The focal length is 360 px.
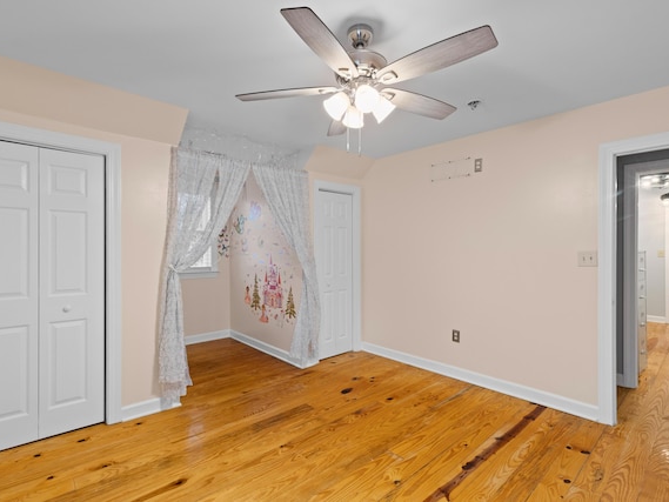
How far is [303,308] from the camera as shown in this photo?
3.86 m

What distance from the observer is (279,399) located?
3.10 metres

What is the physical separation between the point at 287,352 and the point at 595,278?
9.86 feet

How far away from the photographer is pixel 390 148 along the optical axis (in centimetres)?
385

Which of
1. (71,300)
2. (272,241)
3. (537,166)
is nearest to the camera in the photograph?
(71,300)

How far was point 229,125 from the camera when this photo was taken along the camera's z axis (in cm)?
308

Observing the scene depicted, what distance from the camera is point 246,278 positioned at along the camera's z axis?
485cm

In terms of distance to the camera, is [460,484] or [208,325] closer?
[460,484]

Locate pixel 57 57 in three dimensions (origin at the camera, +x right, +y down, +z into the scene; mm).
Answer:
(-1554, -1086, 1985)

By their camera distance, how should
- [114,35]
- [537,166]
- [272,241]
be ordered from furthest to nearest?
[272,241] → [537,166] → [114,35]

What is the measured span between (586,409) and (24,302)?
13.4 feet

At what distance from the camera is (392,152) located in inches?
157

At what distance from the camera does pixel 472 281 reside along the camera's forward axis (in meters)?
3.46

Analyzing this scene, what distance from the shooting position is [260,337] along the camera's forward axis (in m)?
4.59

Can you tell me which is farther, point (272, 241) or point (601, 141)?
point (272, 241)

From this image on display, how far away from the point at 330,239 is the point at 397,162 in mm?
1147

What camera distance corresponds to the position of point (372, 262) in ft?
14.3

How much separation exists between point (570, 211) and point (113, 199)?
3.51 metres

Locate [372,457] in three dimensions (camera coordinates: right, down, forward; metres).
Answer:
(0.24, 1.30, 2.26)

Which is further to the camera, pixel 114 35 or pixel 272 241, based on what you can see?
pixel 272 241

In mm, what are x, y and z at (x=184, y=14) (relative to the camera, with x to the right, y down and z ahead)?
(-686, -1077, 1626)

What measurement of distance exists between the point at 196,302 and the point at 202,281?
0.30m

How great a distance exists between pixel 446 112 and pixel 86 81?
2.25 m
